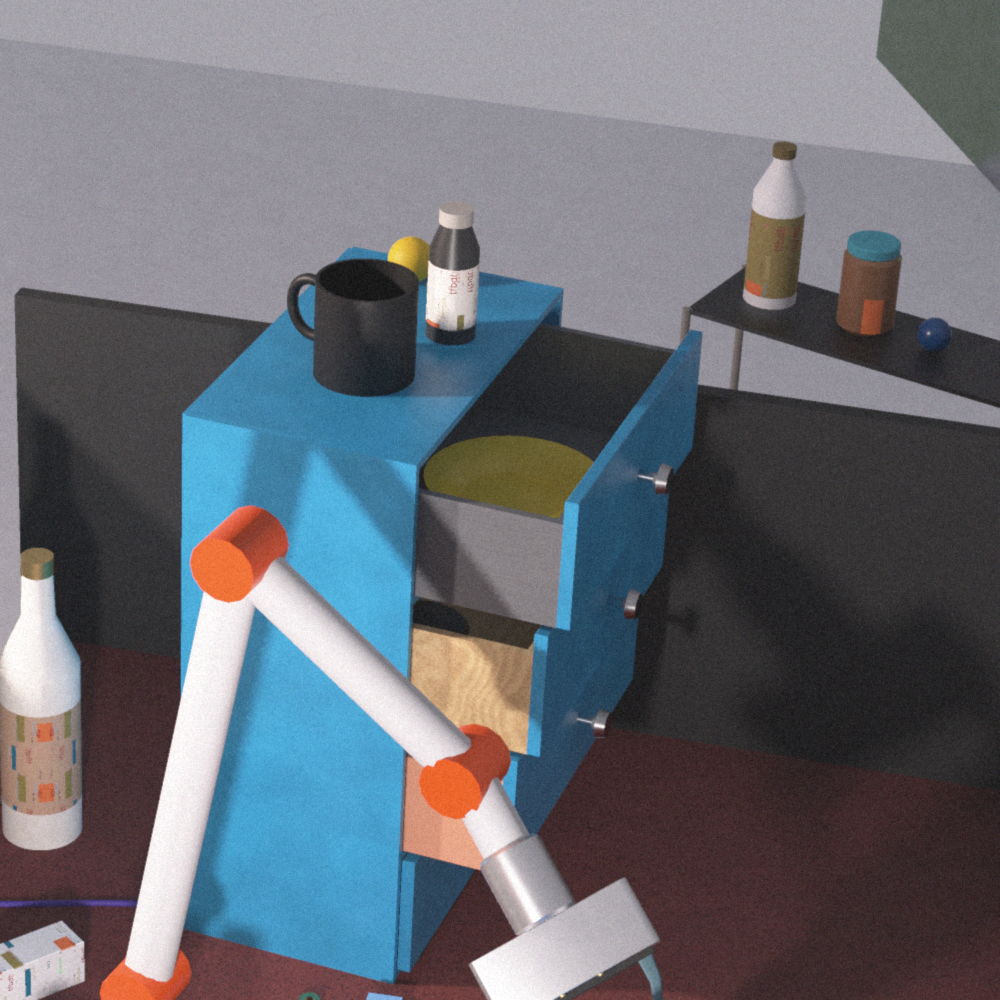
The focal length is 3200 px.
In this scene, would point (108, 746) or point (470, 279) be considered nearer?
point (470, 279)

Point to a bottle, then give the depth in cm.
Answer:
[453,277], 279.7 cm

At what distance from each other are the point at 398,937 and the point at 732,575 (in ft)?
1.76

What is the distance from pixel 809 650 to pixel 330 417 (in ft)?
2.30

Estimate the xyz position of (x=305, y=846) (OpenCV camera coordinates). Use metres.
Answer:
(-0.173, 0.309, 2.849)

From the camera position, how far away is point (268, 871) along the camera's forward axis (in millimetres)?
2877

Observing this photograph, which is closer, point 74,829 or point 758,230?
point 74,829

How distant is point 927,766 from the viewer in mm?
3219

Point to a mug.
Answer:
[361,325]

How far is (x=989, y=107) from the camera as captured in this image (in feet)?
22.69

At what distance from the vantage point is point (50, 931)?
285.5cm

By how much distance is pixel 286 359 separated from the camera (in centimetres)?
278.9

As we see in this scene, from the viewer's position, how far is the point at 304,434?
2.67 meters

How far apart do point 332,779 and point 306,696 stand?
84 mm

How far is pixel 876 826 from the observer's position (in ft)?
10.33

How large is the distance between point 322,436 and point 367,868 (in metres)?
0.42

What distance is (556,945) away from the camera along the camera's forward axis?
2.50m

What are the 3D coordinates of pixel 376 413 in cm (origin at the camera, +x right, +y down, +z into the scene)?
(-10.5, -7.3, 270.8)
